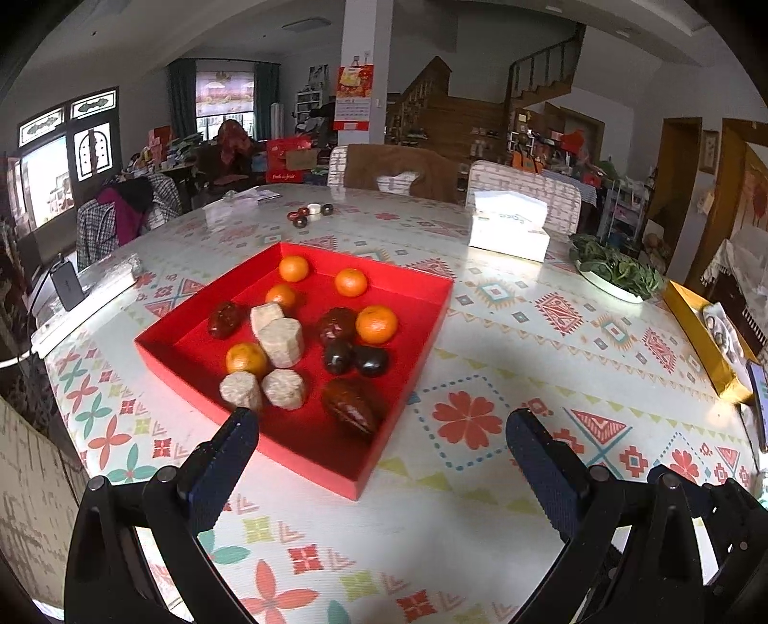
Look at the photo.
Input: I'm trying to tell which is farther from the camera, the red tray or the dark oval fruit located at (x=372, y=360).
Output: The dark oval fruit
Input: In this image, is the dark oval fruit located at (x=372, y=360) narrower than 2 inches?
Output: Yes
